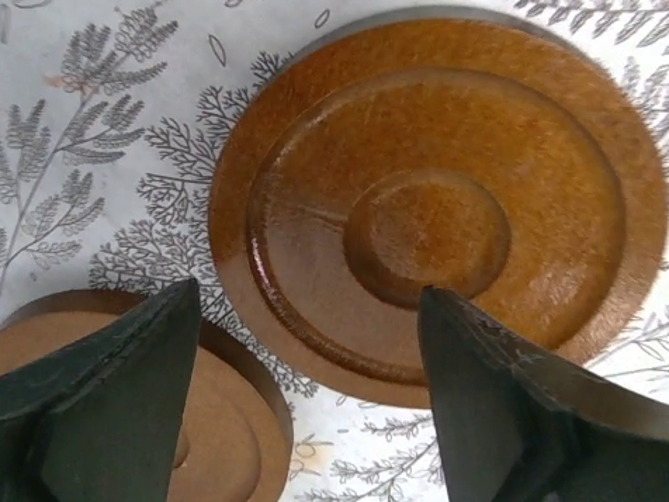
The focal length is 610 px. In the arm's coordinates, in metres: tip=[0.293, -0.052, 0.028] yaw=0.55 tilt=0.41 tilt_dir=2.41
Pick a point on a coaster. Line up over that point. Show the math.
Coaster: pixel (439, 161)
Where the gripper would land: (314, 274)
Gap right in the picture ≈ 0.030 m
Gap up in the picture ≈ 0.033 m
Picture right, in the arm's axes = (cos(yaw), sin(yaw)) = (cos(0.55), sin(0.55)) = (0.853, 0.523)
Picture up, in the arm's axes = (-sin(yaw), cos(yaw)) = (-0.523, 0.853)
Move = gap right × picture right + gap up × picture up = 0.030 × (0.853, 0.523) + 0.033 × (-0.523, 0.853) = (0.008, 0.044) m
New position = tip + move = (0.293, -0.052) + (0.008, 0.044) = (0.301, -0.008) m
Length of the move = √(0.008² + 0.044²) = 0.045 m
Lined up to begin with (within 0.02 m)? 0.045 ≥ 0.02, so no
